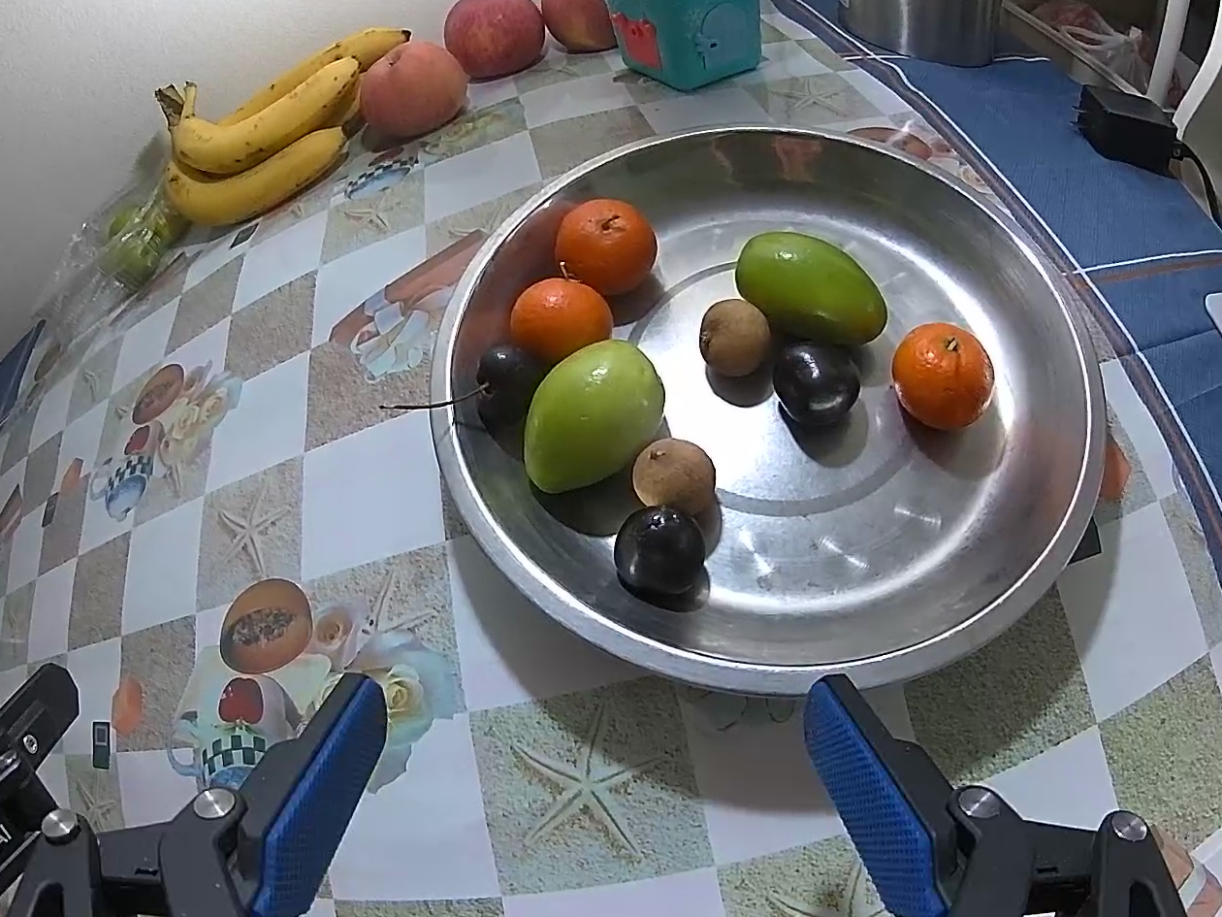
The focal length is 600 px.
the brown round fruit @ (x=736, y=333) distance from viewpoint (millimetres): 189
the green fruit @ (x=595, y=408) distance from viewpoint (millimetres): 178
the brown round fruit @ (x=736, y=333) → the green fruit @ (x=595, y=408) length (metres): 0.056
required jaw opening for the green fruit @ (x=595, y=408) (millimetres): 48
